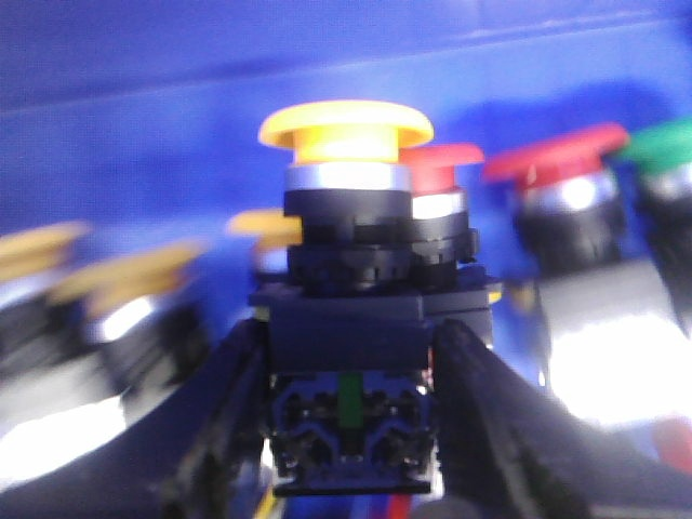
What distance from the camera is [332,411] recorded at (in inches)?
4.21

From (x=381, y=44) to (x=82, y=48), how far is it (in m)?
0.090

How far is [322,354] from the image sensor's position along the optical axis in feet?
0.343

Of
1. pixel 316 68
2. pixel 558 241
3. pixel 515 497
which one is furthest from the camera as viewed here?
pixel 316 68

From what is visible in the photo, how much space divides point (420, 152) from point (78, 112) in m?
0.116

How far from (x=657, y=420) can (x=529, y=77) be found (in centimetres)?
10.8

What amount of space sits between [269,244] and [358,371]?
0.056 m

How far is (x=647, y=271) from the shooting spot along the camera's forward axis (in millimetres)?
145

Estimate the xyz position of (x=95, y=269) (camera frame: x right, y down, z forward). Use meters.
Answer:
(-0.067, 0.009, 0.143)

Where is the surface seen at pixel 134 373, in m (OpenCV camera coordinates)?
(-0.059, 0.038, 0.148)

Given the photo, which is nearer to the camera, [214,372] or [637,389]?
[214,372]

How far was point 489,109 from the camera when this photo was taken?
170 millimetres

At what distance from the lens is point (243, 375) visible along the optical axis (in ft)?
0.303

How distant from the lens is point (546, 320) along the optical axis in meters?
0.149

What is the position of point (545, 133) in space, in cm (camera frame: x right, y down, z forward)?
(6.4, -3.3, 17.1)

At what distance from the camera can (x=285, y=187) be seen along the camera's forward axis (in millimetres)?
113

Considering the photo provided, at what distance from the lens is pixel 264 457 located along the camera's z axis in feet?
0.388

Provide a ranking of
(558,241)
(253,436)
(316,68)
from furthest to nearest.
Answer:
(316,68) > (558,241) > (253,436)

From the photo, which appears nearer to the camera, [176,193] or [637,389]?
[637,389]

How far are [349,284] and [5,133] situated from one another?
0.139 metres

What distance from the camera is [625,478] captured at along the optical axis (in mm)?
60

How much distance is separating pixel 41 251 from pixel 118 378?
0.137 ft

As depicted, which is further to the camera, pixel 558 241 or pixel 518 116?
pixel 518 116
